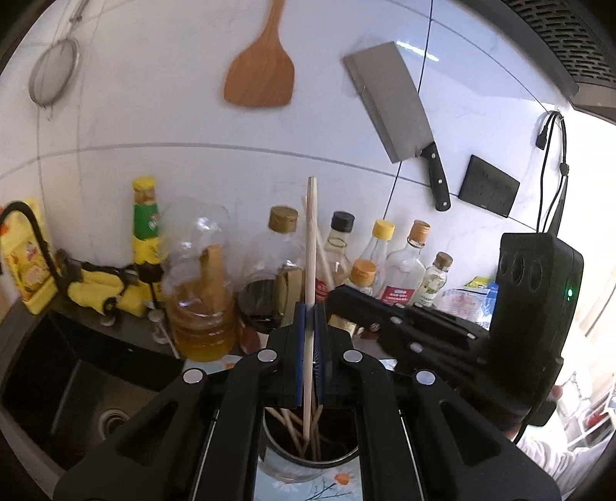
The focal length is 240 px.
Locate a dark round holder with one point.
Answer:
[339,460]

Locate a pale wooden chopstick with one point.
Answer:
(311, 239)

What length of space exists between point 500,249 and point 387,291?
263mm

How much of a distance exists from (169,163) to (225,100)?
5.25 inches

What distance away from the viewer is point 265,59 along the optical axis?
0.24 metres

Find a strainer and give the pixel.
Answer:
[53, 73]

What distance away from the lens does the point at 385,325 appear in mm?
131

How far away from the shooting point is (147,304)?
0.36 meters

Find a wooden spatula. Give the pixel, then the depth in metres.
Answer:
(261, 73), 0.254 metres

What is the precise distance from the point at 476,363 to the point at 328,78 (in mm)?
356

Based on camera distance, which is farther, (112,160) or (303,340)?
(112,160)

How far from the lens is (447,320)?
15.4cm

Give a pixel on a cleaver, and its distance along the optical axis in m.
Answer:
[392,108], 0.285 m

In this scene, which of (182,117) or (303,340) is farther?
(182,117)

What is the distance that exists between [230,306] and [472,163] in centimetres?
47.7

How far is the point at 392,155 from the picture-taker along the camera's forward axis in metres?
0.33

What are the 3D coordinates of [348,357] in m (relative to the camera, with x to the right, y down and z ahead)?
(0.015, 0.038, 0.077)

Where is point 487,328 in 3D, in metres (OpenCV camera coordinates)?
(0.464, 0.200, 0.457)

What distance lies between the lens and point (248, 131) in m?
0.30

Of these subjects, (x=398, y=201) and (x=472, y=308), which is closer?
(x=398, y=201)

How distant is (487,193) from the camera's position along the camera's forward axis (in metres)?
0.36

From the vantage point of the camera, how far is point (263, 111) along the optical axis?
29.1 cm

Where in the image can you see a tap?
(34, 231)
